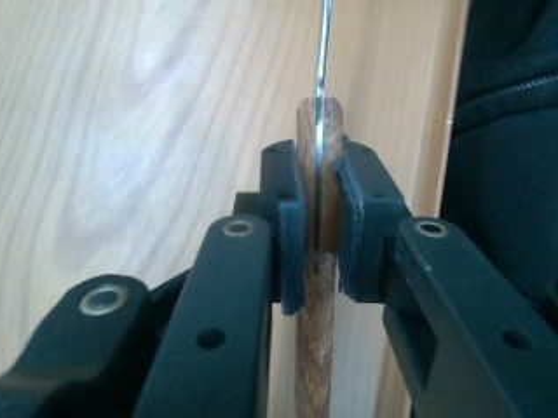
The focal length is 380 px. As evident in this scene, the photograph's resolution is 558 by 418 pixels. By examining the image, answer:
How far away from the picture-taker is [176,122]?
0.167m

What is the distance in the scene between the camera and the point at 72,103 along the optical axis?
16.3 centimetres

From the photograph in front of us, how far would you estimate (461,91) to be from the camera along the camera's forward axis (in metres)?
0.191

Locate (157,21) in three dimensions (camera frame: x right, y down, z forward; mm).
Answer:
(-56, -86, 173)

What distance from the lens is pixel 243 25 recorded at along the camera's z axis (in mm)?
178

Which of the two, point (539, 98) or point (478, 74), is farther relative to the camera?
point (478, 74)

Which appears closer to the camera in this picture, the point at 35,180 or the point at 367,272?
the point at 367,272

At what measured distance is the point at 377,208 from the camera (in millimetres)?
83

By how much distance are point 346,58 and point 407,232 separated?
0.130 m

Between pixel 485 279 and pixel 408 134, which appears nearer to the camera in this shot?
pixel 485 279

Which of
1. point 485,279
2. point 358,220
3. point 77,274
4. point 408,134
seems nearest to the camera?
point 485,279

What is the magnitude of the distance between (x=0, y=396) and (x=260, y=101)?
15.0 cm

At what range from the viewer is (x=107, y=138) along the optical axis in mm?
163

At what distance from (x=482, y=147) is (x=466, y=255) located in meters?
0.131

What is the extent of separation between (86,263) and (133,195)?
3.3 cm

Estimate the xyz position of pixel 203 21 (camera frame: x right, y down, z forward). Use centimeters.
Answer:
(-3.5, -8.7, 17.6)

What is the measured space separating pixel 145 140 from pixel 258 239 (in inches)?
4.30

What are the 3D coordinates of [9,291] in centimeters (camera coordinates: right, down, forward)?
(-10.6, 3.3, 14.9)

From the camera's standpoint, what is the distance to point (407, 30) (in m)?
0.188

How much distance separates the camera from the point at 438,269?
2.63 inches

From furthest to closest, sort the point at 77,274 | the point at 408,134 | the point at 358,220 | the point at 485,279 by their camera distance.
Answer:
the point at 408,134 → the point at 77,274 → the point at 358,220 → the point at 485,279

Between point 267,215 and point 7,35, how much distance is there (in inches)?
6.26

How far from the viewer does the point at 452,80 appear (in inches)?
7.02
